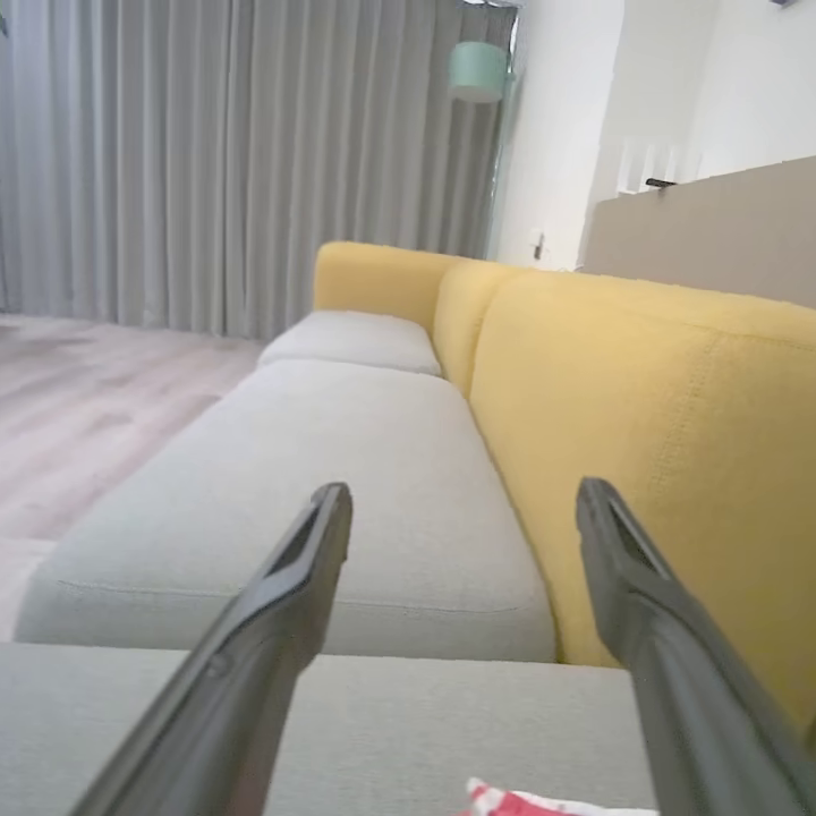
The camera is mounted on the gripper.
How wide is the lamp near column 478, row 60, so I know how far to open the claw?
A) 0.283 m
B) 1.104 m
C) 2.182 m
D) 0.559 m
A

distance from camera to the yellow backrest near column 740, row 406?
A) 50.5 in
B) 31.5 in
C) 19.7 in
C

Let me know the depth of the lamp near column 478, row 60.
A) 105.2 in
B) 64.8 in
A

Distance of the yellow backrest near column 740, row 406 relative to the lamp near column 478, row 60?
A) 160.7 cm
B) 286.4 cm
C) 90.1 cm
B

